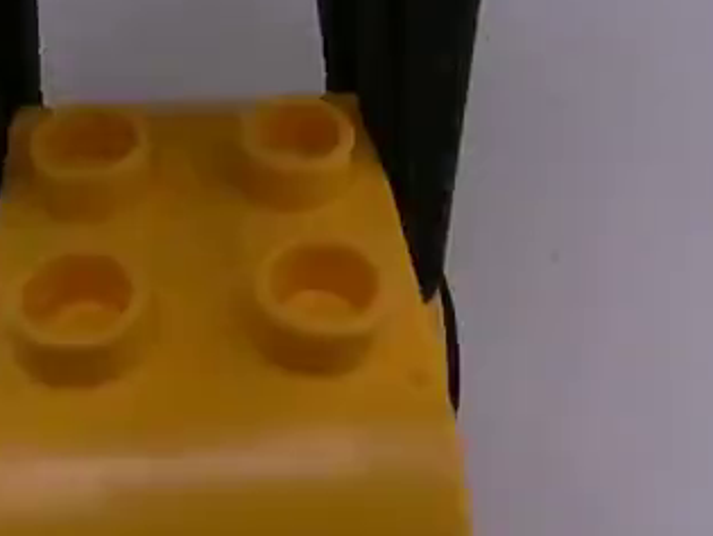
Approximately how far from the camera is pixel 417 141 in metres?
0.081

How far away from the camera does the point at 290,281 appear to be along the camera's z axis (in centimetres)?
7.2

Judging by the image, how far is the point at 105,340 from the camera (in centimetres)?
6.3

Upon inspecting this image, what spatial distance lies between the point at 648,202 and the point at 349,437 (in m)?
0.124

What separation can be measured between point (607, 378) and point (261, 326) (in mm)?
88

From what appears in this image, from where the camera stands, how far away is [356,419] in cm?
6.3

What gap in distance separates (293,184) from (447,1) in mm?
20

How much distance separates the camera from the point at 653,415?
13.7 centimetres

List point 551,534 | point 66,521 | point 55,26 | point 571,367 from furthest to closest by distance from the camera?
point 55,26
point 571,367
point 551,534
point 66,521

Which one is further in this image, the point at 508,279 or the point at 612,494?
the point at 508,279

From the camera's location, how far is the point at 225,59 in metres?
0.192

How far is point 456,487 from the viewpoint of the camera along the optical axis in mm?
62

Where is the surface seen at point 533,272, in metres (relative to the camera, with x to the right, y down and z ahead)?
(0.029, 0.001, 0.156)

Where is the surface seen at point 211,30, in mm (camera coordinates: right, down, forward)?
(-33, -54, 199)

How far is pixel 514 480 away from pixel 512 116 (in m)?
0.085

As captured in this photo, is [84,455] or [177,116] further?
[177,116]

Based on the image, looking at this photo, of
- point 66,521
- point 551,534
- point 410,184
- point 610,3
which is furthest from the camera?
point 610,3

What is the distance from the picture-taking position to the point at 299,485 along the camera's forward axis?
6.0cm

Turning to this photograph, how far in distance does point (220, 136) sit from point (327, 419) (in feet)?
0.103

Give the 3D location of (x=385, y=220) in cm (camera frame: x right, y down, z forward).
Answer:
(0.2, -0.4, 7.5)

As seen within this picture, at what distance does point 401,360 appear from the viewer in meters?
0.066

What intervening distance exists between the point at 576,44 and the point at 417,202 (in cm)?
13.9

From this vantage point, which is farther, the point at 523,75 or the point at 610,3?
the point at 610,3
